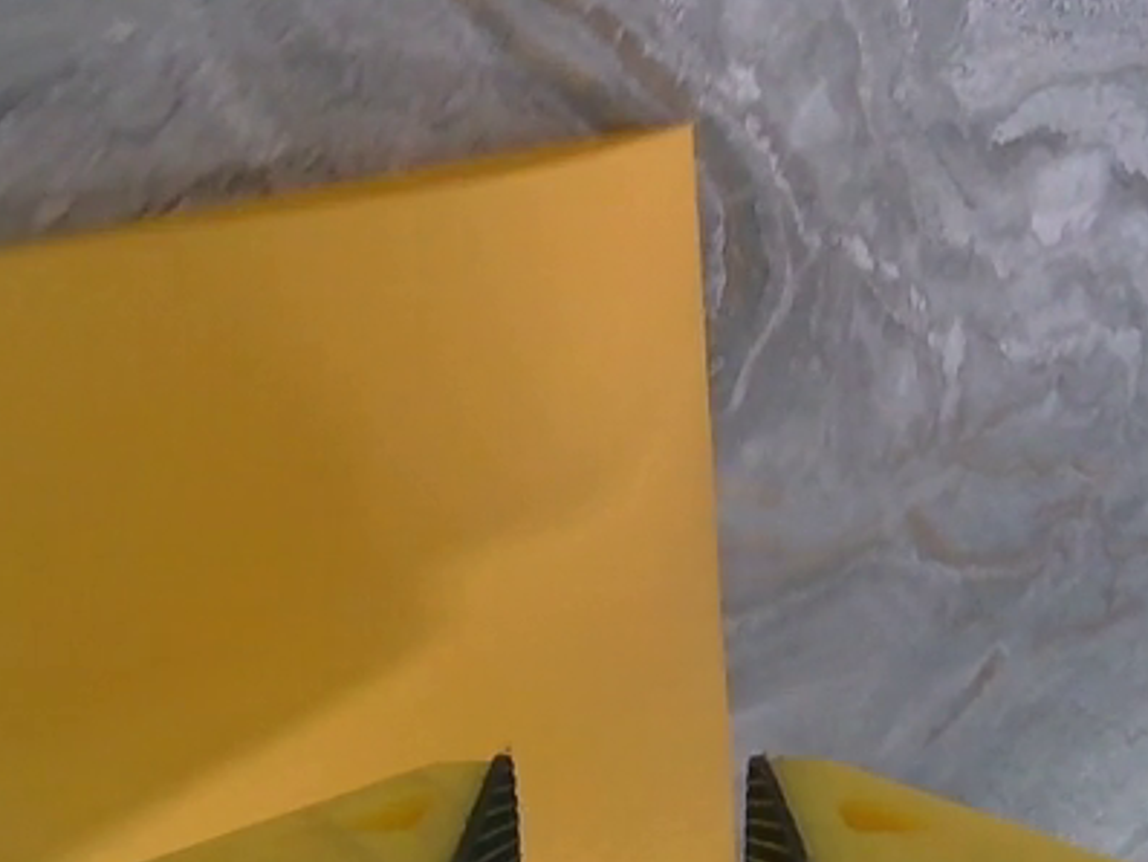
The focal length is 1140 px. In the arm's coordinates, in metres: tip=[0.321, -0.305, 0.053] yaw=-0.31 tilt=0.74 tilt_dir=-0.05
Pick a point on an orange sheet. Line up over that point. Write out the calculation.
Orange sheet: pixel (154, 536)
Going straight down, the gripper lands at: (406, 657)
Offset right in the image ≈ -0.024 m
Offset up in the image ≈ 0.021 m
Image right, in the arm's axes = (cos(yaw), sin(yaw)) = (cos(-0.31), sin(-0.31)) = (0.952, -0.305)
Image up, in the arm's axes = (-sin(yaw), cos(yaw)) = (0.305, 0.952)
Move = offset right · image right + offset up · image up = -0.024 · (0.952, -0.305) + 0.021 · (0.305, 0.952) = (-0.016, 0.027) m
New position = tip + move = (0.321, -0.305) + (-0.016, 0.027) = (0.305, -0.278) m
Distance to move = √((-0.016)² + 0.027²) = 0.031 m
Already lined up (within 0.02 m)? 0.031 ≥ 0.02, so no
